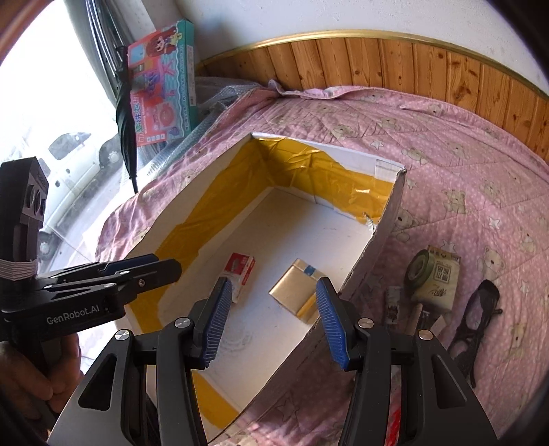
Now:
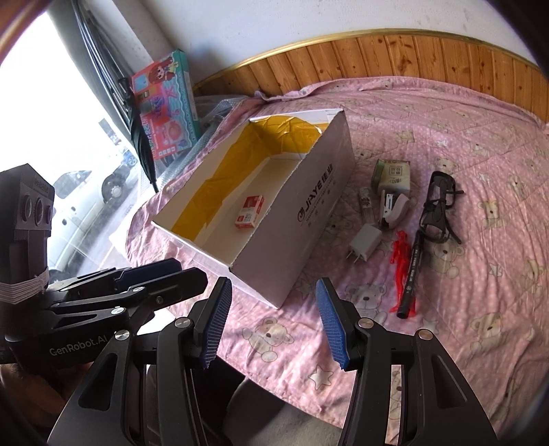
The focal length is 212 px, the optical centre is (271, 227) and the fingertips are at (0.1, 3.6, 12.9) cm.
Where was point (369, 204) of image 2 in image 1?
[395, 318]
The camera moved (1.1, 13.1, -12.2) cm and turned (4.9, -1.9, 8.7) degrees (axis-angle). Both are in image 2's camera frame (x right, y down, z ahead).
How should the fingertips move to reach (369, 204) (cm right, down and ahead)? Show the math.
Same point in image 1: (395, 318)
Lens distortion: too large to triangulate
Estimated depth ~ 30.1 cm
Right of the camera ~ 15.0 cm
Down from the camera ~ -3.5 cm
From the fingertips = (right, down, depth) - fingertips = (15.0, -3.5, 30.1) - (0.1, 3.6, 12.9) = (14.9, -7.1, 17.2) cm
Between the fingers? no
